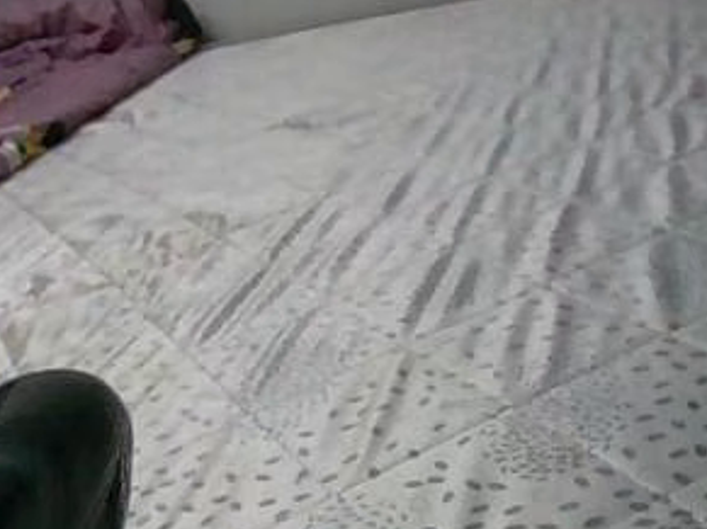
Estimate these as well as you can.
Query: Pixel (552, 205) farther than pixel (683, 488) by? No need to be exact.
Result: About 317 millimeters.
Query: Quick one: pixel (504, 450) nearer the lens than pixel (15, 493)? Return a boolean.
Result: False
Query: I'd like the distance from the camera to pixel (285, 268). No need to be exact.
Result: About 709 millimeters.
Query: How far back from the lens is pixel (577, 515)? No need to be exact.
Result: About 386 millimeters.
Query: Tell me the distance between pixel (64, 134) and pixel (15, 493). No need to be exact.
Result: About 1317 millimeters.
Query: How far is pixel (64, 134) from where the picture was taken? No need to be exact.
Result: About 1328 millimeters.
